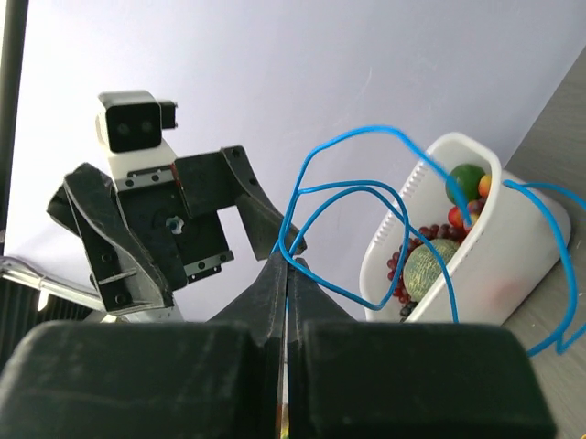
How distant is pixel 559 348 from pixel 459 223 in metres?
0.250

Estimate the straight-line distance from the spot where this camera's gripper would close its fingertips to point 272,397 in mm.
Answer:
88

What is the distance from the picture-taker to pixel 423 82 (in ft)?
2.230

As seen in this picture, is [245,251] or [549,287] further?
[245,251]

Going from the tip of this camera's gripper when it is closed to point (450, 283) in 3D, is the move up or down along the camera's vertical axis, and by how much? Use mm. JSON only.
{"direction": "down", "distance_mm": 65}

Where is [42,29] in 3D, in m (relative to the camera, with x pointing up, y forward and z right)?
(0.359, 0.672, -0.477)

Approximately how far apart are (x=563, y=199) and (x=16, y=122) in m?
1.003

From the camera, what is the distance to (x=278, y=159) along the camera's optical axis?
0.748 m

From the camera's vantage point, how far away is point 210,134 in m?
0.735

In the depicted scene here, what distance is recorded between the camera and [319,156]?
2.436 feet

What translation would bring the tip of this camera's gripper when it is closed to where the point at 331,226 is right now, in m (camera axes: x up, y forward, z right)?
(0.002, 0.650, 0.086)

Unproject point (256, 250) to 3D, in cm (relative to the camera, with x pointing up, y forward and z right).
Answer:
(-2.5, 29.5, -3.1)

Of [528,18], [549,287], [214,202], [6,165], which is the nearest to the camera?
[214,202]

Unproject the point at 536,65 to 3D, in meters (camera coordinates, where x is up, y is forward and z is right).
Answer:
(0.286, 0.659, 0.449)

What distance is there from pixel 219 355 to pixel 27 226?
1009 mm

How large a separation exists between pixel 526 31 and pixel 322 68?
0.371 m

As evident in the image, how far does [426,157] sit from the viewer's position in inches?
25.50

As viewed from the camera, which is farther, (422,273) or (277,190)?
(277,190)

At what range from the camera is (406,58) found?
2.183 ft

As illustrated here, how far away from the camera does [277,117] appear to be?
716 millimetres

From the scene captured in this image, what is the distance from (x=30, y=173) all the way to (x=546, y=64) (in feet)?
3.520

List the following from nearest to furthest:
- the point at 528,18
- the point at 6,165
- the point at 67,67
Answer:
the point at 528,18
the point at 67,67
the point at 6,165

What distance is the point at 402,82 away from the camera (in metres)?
0.681

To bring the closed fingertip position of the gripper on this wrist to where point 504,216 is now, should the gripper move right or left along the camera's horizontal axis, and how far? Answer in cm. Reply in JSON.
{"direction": "right", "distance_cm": 25.6}

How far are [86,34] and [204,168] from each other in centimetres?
57.0

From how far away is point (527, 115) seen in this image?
69.1 centimetres

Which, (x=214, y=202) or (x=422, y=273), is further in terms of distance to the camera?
(x=422, y=273)
